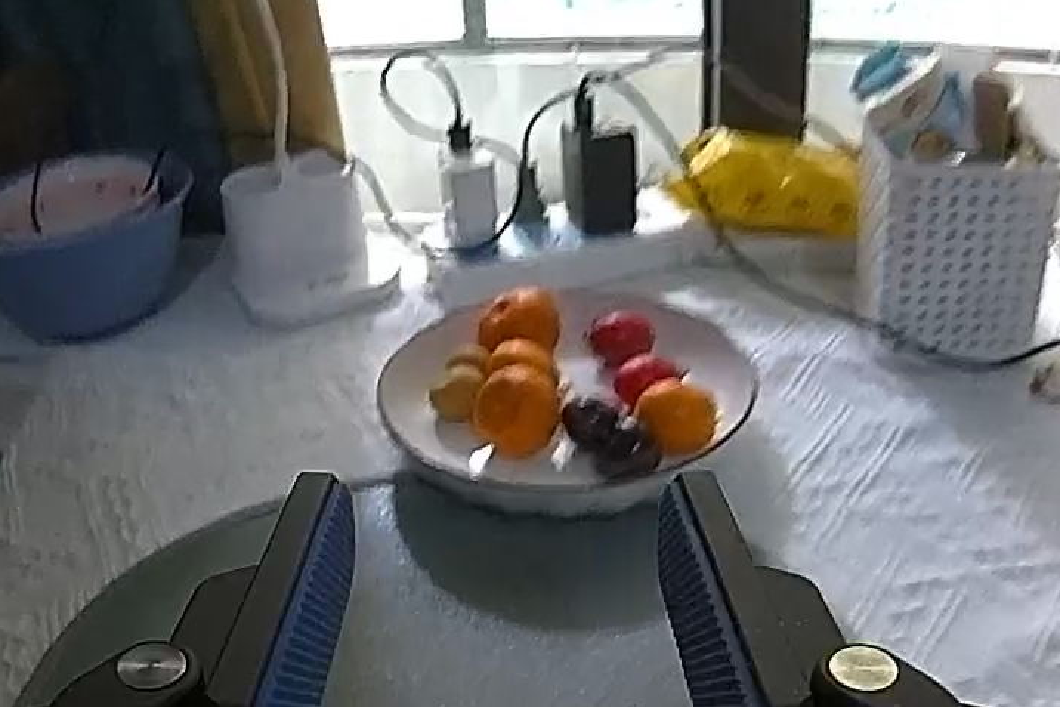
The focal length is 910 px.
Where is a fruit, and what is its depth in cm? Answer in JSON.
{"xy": [512, 413], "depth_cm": 39.3}
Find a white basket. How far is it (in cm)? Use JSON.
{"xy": [955, 240], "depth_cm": 42.3}
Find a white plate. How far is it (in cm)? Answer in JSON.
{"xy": [470, 479], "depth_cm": 35.7}
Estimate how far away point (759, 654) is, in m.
0.080
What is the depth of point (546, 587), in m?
0.341
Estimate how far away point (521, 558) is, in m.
0.357
